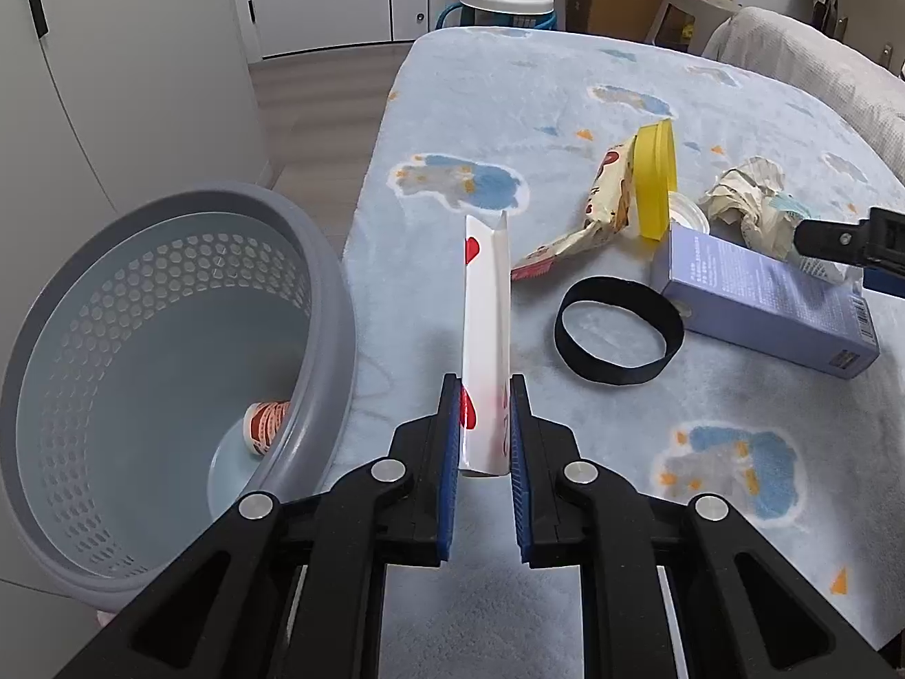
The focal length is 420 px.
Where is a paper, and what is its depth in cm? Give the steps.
Location: (485, 378)
Edges: (463, 343), (509, 344)
Apparent size = √((509 - 463)² + (344 - 343)²) = 46 px
True size ≈ 1.3 cm
Depth = focal length × true size / apparent size = 420 × 1.3 / 46 = 11.9 cm
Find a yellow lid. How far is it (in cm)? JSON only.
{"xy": [652, 154], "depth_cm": 20.2}
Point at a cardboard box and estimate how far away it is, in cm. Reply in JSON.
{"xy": [733, 294], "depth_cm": 17.9}
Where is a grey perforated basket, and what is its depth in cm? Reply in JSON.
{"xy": [205, 303], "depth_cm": 29.7}
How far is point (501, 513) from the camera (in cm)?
14.7
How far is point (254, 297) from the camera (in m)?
0.30
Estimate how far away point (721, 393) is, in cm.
18.1
